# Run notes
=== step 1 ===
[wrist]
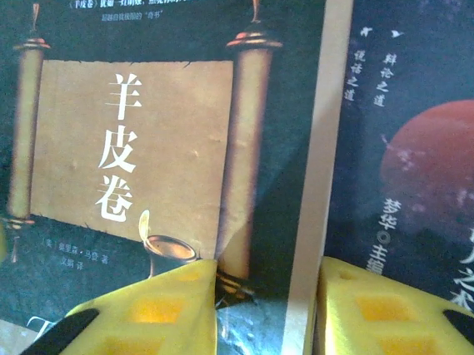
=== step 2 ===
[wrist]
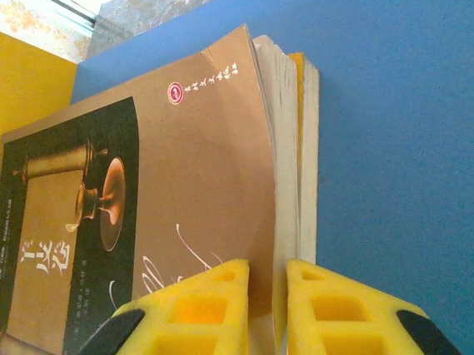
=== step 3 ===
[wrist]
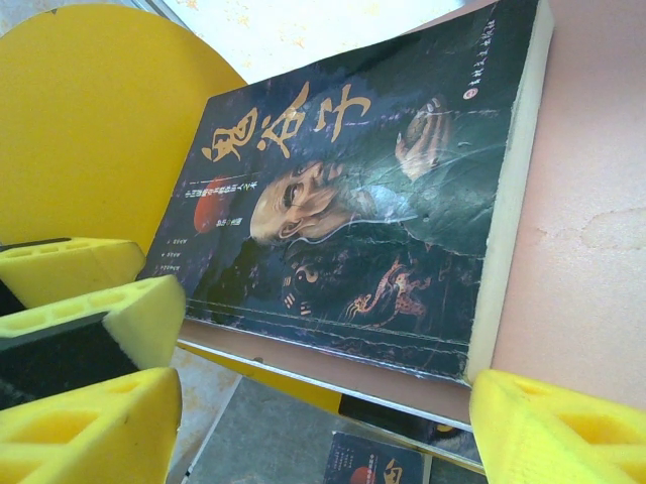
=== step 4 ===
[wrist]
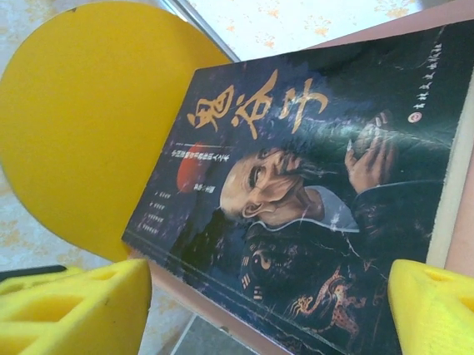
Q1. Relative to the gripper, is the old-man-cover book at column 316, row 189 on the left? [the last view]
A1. No

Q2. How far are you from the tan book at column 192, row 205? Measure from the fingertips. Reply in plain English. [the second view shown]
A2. The tan book at column 192, row 205 sits 3.3 cm from the gripper's fingertips.

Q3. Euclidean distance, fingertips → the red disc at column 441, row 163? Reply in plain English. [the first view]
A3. The straight-line distance between the gripper tips and the red disc at column 441, row 163 is 5.5 cm.

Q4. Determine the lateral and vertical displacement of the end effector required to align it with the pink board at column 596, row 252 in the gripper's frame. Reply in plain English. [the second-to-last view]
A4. To aim the arm at the pink board at column 596, row 252, jog it 6.8 cm to the right and 2.6 cm up.

